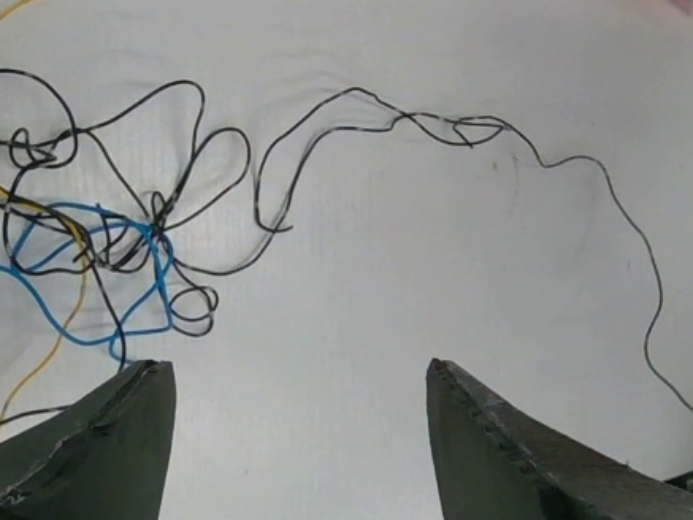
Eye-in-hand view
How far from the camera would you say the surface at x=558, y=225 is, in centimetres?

42.3 cm.

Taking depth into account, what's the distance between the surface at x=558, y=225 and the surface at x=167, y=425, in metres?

0.334 m.

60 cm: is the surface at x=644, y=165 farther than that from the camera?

Nope.

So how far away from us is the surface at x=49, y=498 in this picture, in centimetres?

7.5 cm.

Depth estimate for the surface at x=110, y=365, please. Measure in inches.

11.2 in.

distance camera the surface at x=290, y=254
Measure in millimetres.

326 mm.

